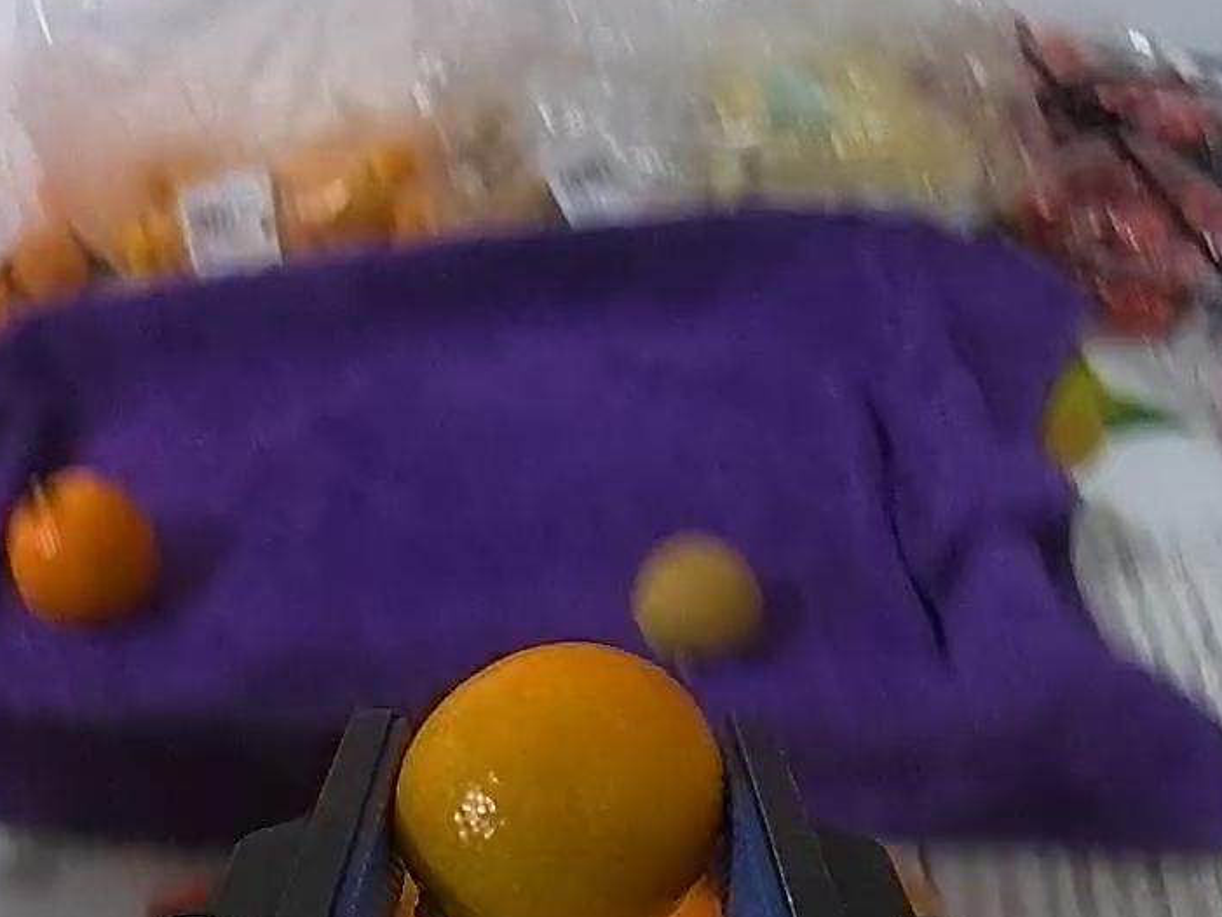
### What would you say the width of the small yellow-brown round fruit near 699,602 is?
2.9 cm.

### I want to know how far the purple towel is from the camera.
32.3 cm.

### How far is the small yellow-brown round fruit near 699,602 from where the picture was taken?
23.4 cm.

